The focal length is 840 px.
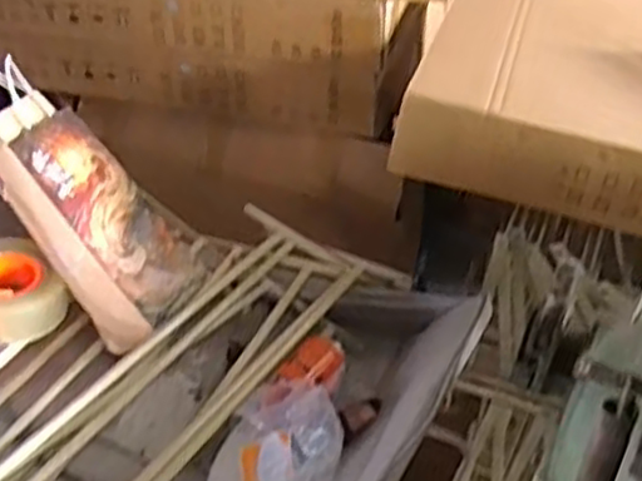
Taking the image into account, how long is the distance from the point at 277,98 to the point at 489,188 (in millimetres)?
426

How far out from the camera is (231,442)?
0.908 m

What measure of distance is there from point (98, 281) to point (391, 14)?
0.626m

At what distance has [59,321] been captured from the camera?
1013 mm

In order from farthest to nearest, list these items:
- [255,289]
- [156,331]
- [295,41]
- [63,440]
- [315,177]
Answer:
[315,177] → [295,41] → [255,289] → [156,331] → [63,440]

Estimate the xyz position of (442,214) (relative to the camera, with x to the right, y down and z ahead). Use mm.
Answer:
(353, -75, 2473)

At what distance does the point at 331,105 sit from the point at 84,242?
532 millimetres

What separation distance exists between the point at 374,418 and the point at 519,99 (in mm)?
456

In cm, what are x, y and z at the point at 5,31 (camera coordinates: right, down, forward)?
(-52.7, -34.9, 139.7)

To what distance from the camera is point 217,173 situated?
147.4 cm

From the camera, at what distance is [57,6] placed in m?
1.343

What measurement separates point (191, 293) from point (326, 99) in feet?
1.464

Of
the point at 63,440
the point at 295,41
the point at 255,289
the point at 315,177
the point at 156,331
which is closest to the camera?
the point at 63,440

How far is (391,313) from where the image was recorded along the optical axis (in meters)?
1.139

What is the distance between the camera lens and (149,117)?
1.476m

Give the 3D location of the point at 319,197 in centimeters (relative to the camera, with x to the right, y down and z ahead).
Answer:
(-0.3, -7.3, 143.2)

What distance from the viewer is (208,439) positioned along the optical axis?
91.6 centimetres

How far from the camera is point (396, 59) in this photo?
137.5 centimetres

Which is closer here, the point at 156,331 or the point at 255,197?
the point at 156,331

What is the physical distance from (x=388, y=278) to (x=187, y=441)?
0.388m

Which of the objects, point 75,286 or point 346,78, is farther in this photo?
point 346,78

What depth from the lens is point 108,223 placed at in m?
0.976
